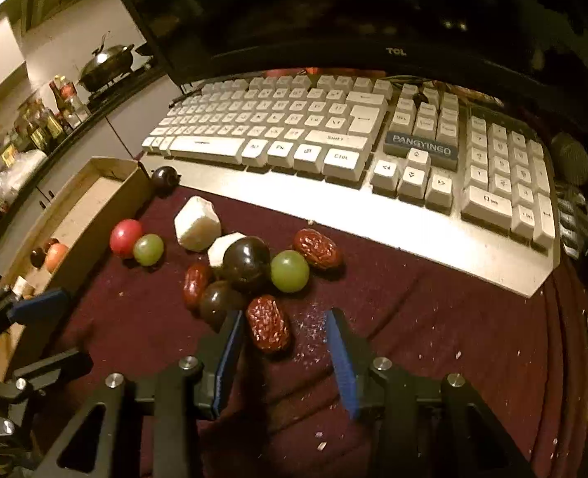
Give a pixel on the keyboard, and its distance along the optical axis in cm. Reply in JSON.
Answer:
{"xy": [353, 145], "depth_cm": 16.2}

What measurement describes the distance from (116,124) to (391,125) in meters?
1.023

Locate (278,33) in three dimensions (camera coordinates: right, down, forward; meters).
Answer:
(-0.014, -0.223, 0.208)

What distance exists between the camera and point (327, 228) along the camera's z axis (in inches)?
6.23

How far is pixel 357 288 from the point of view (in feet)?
0.427

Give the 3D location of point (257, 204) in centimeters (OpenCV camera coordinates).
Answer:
(-2.7, -2.5, 18.5)

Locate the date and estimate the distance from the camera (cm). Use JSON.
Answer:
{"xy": [268, 324], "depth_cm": 11.3}

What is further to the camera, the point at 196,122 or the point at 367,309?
the point at 196,122

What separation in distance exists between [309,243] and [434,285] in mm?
73

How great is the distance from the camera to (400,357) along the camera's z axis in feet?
0.339

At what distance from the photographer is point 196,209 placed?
0.516 feet

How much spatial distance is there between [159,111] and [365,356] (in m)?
1.158

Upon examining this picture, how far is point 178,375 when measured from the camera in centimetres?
6.5

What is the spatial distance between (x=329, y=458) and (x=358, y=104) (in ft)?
0.771

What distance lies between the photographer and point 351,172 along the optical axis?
15.6cm

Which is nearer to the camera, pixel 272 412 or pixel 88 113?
pixel 272 412

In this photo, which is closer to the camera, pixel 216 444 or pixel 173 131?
pixel 216 444

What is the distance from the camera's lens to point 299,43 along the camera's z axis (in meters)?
0.210

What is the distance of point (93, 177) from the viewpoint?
0.299 m
